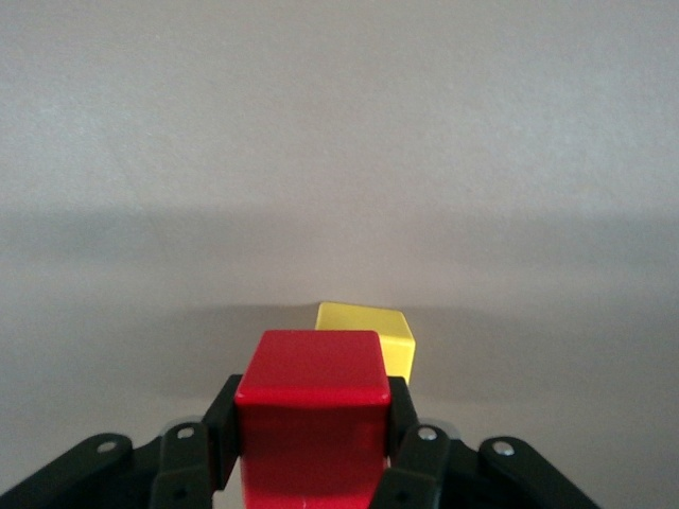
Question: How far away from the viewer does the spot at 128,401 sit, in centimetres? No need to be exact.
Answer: 26cm

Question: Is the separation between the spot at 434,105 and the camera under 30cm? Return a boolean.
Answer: true

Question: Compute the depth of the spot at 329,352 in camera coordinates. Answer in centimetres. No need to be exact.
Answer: 16cm

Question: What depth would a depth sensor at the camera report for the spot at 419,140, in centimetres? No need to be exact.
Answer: 23cm

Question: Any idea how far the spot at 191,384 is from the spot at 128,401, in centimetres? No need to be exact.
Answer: 4cm

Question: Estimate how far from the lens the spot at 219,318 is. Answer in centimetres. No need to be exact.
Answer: 25cm

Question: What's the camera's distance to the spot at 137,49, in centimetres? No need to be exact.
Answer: 23cm

